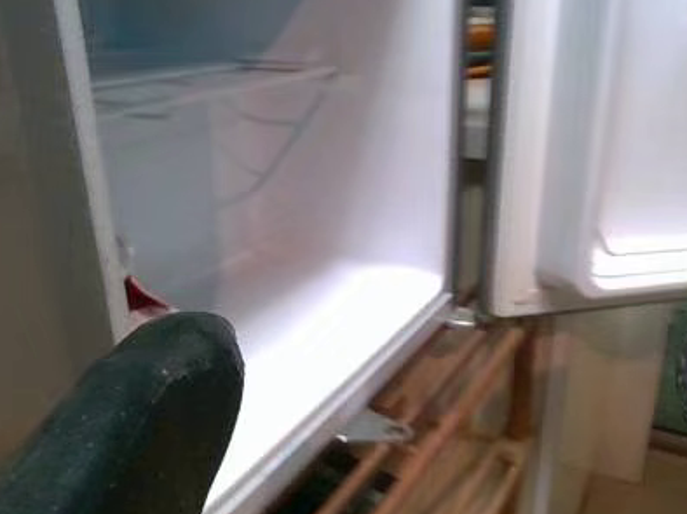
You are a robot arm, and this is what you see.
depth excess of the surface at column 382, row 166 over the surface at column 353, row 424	0.115 m
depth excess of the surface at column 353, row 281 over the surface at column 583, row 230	0.112 m
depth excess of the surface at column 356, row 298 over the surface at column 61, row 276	0.356 m
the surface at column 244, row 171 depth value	0.669 m
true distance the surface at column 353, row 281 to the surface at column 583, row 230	0.213 m
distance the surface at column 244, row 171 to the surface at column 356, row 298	0.161 m
